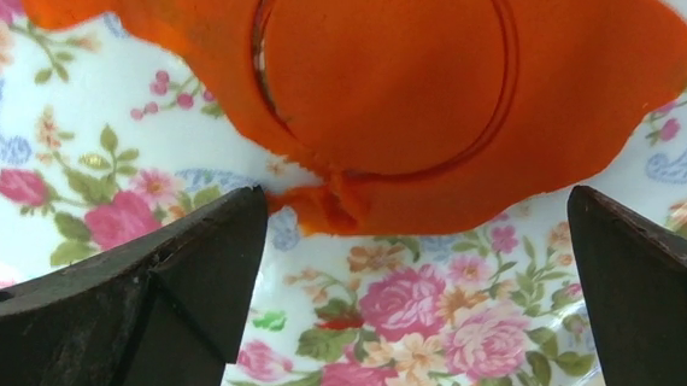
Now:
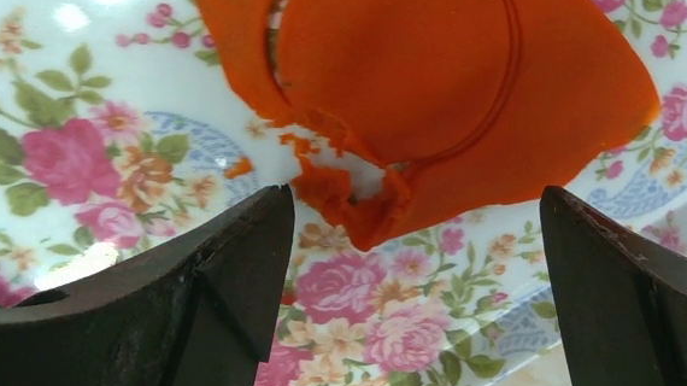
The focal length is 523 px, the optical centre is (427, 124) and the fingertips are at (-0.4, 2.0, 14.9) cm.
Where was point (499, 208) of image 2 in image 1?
[544, 196]
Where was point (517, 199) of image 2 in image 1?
[561, 183]
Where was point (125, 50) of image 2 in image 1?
[142, 121]
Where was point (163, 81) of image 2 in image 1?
[181, 141]
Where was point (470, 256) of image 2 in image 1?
[529, 251]
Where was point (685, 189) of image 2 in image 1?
out of view
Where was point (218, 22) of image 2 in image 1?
[210, 76]
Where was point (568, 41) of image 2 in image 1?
[568, 4]
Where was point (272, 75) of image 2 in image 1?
[274, 113]
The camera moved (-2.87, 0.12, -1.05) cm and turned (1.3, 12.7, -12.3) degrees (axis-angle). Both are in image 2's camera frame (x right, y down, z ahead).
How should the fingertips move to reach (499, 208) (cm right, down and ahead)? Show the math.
Same point in image 1: (544, 196)
Lens distortion: small
Without the rotation = (544, 196) rotated by (-1.3, -12.7, 12.3) degrees = (408, 217)
Parallax in x = 408 − 499 = -91 px
Pixels from centre = 408 − 427 = -19 px
Depth = (focal length × move right − pixels from centre × move ahead) / parallax = (523 × (-2.87) − (-19) × (-1.05)) / (-91) = (-1501.01 − 19.95) / (-91) = -1520.96 / (-91) = 16.7 cm
Right of the camera = (x − centre x) × depth / focal length = (499 − 427) × 16.7 / 523 = 2.3 cm
Down from the camera = (y − centre y) × depth / focal length = (208 − 124) × 16.7 / 523 = 2.7 cm
From the fingertips = (right, down, depth) − fingertips = (2.3, 2.7, 16.7) − (-0.4, 2.0, 14.9) = (2.7, 0.7, 1.8) cm
Between the fingers? maybe
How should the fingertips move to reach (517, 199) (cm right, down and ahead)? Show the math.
Same point in image 1: (561, 183)
Lens distortion: small
Without the rotation = (561, 183) rotated by (-1.3, -12.7, 12.3) degrees = (427, 207)
Parallax in x = 427 − 517 = -90 px
Pixels from centre = 427 − 427 = 0 px
Depth = (focal length × move right − pixels from centre × move ahead) / parallax = (523 × (-2.87) − 0 × (-1.05)) / (-90) = (-1501.01 − 0) / (-90) = -1501.01 / (-90) = 16.7 cm
Right of the camera = (x − centre x) × depth / focal length = (517 − 427) × 16.7 / 523 = 2.9 cm
Down from the camera = (y − centre y) × depth / focal length = (199 − 124) × 16.7 / 523 = 2.4 cm
From the fingertips = (right, down, depth) − fingertips = (2.9, 2.4, 16.7) − (-0.4, 2.0, 14.9) = (3.3, 0.4, 1.8) cm
Between the fingers? maybe
